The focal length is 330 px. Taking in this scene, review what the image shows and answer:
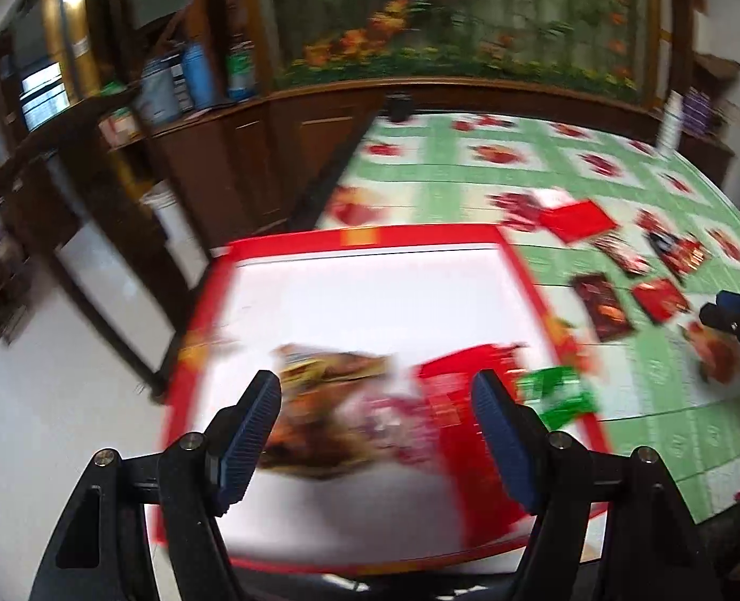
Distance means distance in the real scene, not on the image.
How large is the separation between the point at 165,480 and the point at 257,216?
1629mm

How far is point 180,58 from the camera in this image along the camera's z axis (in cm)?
107.7

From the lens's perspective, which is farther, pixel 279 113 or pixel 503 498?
pixel 279 113

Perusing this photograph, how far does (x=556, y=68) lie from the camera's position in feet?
3.23

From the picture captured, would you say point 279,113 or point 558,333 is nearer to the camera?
point 558,333

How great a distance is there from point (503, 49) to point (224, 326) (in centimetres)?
145.4

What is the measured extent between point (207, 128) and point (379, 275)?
1.34 meters

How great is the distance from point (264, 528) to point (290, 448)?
57mm

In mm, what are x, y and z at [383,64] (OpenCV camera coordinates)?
(51, -973, 1107)

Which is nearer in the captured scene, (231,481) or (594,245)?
(231,481)

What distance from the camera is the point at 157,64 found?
100.2 centimetres

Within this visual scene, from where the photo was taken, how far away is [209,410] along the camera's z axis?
0.20m

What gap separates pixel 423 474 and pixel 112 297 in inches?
81.84

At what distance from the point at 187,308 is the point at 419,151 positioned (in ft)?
1.80

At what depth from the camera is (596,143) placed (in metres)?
0.52

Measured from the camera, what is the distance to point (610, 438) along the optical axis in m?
0.17

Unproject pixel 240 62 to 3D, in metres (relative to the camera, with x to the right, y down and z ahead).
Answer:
(-0.582, -1.042, 1.092)

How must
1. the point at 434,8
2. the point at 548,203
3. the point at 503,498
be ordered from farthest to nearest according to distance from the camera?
the point at 434,8, the point at 548,203, the point at 503,498

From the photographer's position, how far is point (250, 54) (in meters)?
1.06

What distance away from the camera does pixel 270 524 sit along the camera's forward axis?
14.7 centimetres

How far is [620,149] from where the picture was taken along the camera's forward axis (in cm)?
49.9

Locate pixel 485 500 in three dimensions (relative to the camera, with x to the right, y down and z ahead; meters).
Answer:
(0.059, 0.104, 0.140)

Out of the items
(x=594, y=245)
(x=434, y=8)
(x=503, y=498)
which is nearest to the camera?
(x=503, y=498)
